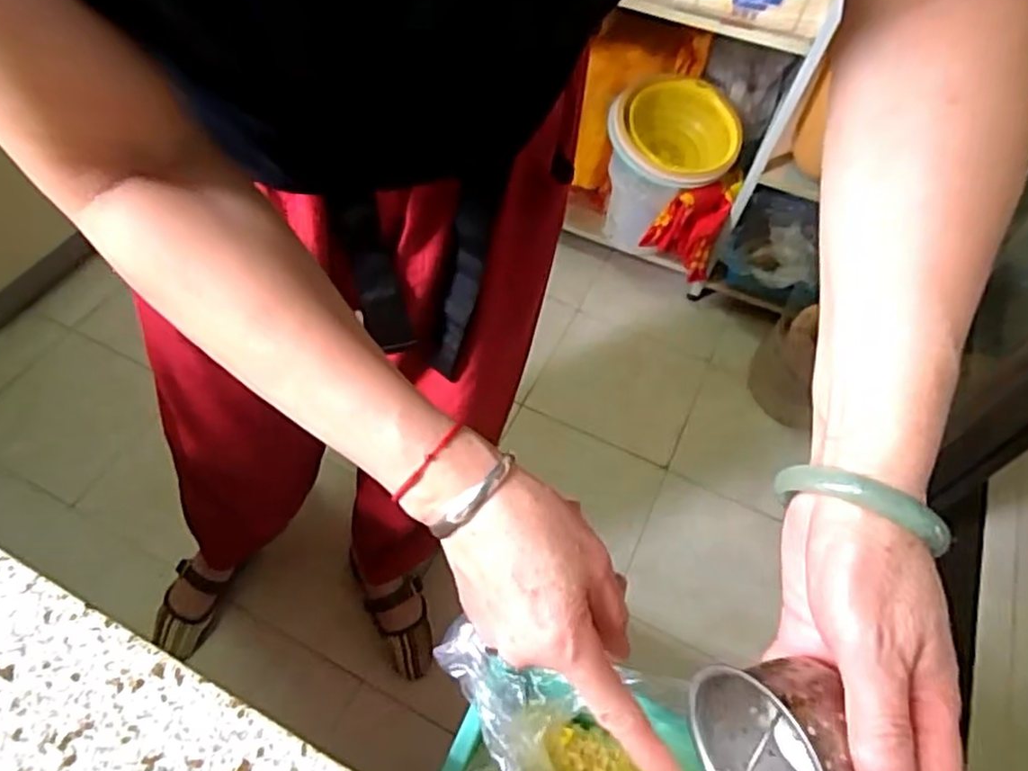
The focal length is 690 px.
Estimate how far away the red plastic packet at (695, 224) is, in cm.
138.9
